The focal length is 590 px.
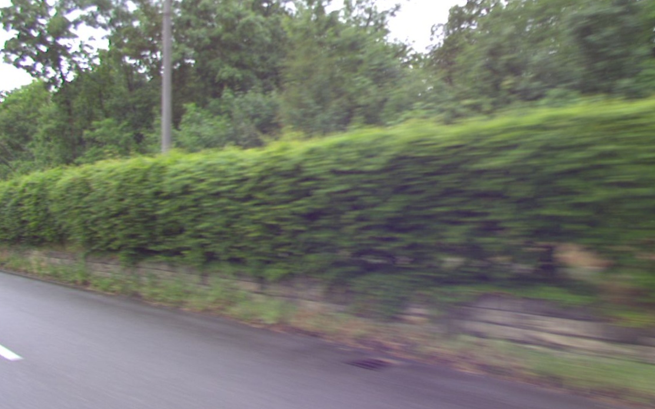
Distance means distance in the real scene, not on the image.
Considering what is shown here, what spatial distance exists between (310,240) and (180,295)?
365cm

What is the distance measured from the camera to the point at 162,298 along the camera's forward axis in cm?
1115

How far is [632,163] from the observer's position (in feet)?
16.2

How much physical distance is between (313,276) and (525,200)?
371 centimetres

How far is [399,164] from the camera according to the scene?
6.77 meters

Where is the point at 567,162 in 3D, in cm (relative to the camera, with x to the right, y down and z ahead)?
(224, -38, 529)

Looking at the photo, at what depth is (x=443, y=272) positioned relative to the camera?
6.93 m

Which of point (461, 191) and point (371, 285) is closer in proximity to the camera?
point (461, 191)

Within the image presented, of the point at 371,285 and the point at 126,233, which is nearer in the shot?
the point at 371,285

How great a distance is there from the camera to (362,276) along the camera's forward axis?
796 centimetres

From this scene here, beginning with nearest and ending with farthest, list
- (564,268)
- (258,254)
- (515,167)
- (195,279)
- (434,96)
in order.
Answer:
(515,167) → (564,268) → (258,254) → (195,279) → (434,96)

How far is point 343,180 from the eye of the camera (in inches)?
292

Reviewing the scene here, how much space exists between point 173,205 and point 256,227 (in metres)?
2.93

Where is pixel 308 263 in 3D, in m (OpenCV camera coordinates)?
(-0.25, 0.82, 8.43)

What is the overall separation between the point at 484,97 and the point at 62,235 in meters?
12.1

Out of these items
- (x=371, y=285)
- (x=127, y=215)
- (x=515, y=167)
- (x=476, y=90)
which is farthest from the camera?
(x=476, y=90)

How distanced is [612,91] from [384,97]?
24.0 ft

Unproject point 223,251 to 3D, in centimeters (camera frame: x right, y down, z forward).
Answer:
(-172, 77, 1006)

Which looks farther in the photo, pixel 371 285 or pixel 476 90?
pixel 476 90

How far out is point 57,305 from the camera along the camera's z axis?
11.5m

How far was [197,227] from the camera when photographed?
10684 mm

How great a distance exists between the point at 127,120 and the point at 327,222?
29.4 meters

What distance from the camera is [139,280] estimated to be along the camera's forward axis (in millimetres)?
12478
